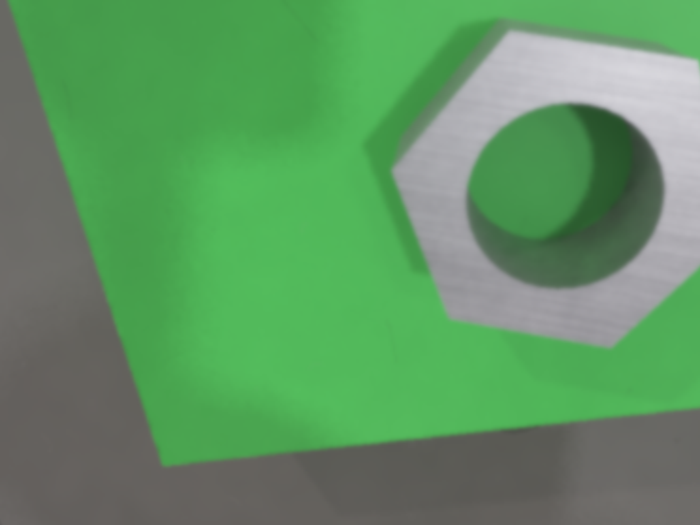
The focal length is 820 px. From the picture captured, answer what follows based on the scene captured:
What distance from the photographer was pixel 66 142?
109 mm

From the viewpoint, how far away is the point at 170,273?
0.12 m

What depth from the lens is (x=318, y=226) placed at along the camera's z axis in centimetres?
11.0

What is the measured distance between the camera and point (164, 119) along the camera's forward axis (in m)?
0.11

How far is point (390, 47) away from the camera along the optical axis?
3.95 inches

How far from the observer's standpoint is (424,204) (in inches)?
3.51

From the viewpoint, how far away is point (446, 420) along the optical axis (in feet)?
0.39

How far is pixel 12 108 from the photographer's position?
147mm
